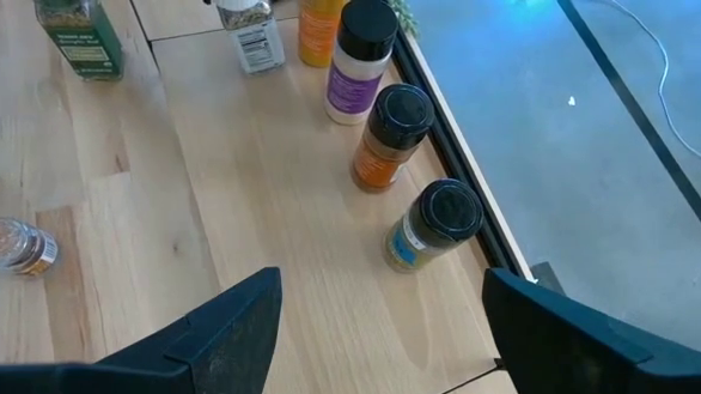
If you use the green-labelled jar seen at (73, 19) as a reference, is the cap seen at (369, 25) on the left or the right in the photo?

Right.

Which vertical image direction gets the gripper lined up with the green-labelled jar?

Up.

